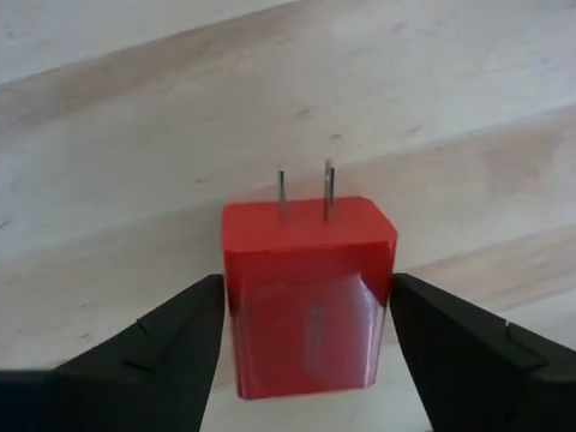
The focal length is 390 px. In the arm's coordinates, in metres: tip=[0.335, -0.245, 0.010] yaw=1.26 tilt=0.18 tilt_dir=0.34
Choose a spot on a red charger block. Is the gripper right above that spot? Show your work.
Red charger block: at (306, 300)
Where the gripper would land: (310, 287)
Error right in the picture ≈ -0.003 m
Error up in the picture ≈ 0.002 m
Picture right, in the arm's axes = (cos(yaw), sin(yaw)) = (cos(1.26), sin(1.26)) = (0.306, 0.952)
Picture up, in the arm's axes = (-sin(yaw), cos(yaw)) = (-0.952, 0.306)
Move = error right * picture right + error up * picture up = -0.003 * (0.306, 0.952) + 0.002 * (-0.952, 0.306) = (-0.003, -0.002) m
Goal = tip + move = (0.335, -0.245) + (-0.003, -0.002) = (0.332, -0.247) m
Distance to move = sqrt((-0.003)^2 + (-0.002)^2) = 0.004 m
Lined up (within 0.02 m)? 0.004 < 0.02, so yes
